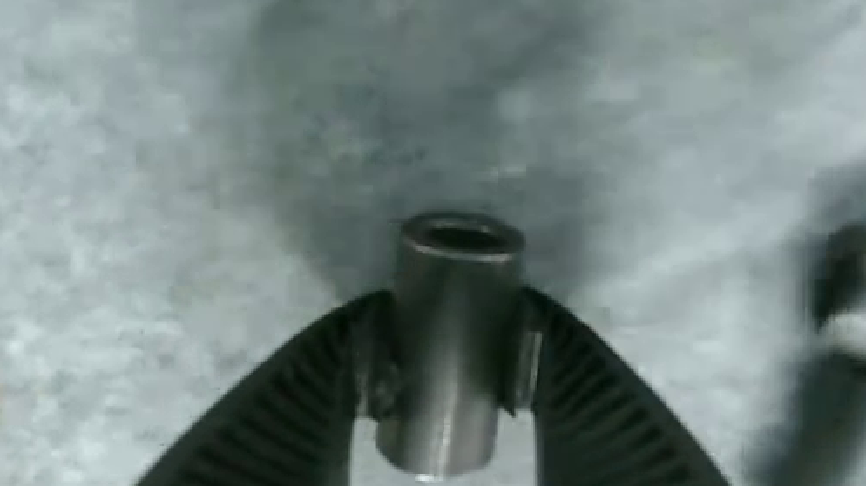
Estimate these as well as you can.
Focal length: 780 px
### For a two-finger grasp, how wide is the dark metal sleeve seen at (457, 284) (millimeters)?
About 16mm.

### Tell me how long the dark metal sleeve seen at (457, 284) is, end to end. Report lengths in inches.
About 1.5in.

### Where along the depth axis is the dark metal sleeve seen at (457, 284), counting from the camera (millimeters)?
About 107mm.

